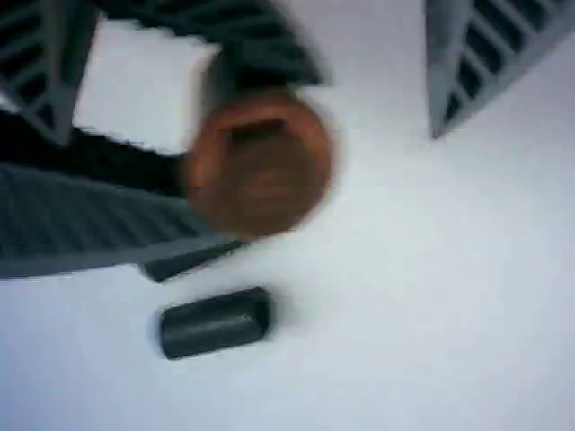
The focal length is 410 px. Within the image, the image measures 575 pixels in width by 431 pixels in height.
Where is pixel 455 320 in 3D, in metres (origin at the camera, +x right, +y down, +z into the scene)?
(0.107, 0.066, 0.247)

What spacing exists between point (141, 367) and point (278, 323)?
0.073 metres

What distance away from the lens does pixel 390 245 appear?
0.850ft

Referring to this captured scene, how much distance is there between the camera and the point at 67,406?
0.189 meters

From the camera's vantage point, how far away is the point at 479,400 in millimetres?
230

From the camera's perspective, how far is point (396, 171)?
285mm

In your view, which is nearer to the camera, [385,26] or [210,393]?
[210,393]

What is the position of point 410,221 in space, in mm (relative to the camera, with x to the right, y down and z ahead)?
(87, 7, 270)

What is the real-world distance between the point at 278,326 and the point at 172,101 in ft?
0.521

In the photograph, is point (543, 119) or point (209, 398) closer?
point (209, 398)

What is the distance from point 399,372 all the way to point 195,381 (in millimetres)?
111

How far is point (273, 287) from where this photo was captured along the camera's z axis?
233 millimetres

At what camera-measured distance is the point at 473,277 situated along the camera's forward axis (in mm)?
263

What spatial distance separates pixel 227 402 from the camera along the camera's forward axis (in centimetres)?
20.3

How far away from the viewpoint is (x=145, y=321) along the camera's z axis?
211 millimetres

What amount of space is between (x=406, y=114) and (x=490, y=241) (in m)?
0.110

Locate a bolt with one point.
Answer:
[260, 162]
